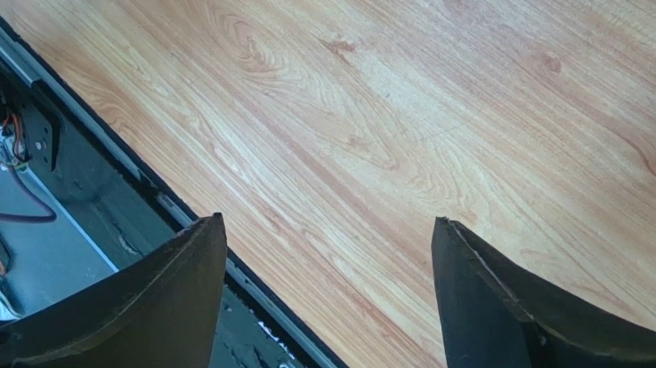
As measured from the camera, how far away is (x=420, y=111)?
28.9 cm

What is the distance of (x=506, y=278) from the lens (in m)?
0.10

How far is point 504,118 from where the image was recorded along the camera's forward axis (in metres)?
0.26

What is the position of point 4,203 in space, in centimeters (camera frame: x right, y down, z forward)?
(-42.1, 2.5, 74.3)

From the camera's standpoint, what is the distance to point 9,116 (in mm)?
589

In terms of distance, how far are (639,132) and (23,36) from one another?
525mm

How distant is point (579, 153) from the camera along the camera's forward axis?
0.25 meters

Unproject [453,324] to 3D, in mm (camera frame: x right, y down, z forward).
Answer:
(26, 29, 121)

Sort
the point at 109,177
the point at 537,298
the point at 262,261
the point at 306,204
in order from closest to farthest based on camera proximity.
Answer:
the point at 537,298 < the point at 306,204 < the point at 262,261 < the point at 109,177

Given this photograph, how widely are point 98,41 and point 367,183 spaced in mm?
267

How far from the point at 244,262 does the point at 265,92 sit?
14.9 centimetres

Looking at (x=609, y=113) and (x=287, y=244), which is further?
(x=287, y=244)

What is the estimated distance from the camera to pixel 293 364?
0.45m

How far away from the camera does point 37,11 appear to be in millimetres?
497

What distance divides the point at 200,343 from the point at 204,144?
1.006 ft

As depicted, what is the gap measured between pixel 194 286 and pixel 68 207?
54.9cm

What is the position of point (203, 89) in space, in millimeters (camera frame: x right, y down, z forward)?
(-86, -65, 393)

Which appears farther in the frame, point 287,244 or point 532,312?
point 287,244

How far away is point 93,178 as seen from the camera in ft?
1.79

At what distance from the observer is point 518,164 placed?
266mm

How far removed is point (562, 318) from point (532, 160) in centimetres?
19.2

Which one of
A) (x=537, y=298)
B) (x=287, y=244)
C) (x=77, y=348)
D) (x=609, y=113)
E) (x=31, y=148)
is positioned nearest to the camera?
(x=77, y=348)

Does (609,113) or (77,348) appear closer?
(77,348)
